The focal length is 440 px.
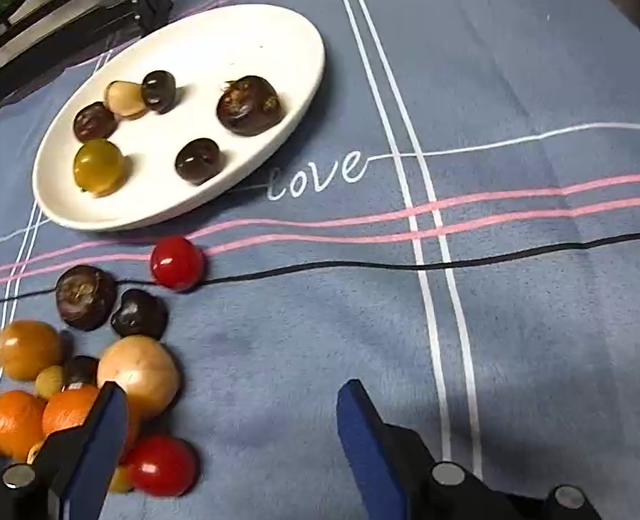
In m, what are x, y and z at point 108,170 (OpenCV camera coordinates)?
(-0.151, -0.067, 0.286)

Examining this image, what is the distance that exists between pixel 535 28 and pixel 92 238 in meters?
0.372

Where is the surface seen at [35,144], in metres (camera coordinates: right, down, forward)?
(-0.299, -0.131, 0.388)

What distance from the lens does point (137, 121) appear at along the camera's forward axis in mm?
346

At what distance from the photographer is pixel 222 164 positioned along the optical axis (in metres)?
0.284

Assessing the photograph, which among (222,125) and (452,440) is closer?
(452,440)

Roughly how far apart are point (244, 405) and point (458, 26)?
30.0 centimetres

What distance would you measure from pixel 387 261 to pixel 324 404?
76 mm

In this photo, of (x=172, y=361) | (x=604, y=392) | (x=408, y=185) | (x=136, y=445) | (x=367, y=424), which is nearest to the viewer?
(x=367, y=424)

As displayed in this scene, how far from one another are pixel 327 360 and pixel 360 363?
0.016m

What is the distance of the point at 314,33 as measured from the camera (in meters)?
0.294

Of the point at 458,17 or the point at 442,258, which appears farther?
the point at 458,17

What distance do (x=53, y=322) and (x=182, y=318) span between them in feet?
0.360

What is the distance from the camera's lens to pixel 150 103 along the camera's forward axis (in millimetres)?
328

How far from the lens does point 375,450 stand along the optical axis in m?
0.092

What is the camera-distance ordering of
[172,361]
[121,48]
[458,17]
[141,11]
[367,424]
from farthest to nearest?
[121,48], [141,11], [458,17], [172,361], [367,424]

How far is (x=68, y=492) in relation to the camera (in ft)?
0.199

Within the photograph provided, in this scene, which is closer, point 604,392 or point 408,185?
point 604,392

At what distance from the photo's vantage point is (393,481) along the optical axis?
80 mm

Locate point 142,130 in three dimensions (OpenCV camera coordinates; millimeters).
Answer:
(-146, -111, 335)

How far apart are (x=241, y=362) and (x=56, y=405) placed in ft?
0.306

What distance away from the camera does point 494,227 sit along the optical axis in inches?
8.15

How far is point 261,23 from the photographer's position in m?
0.344
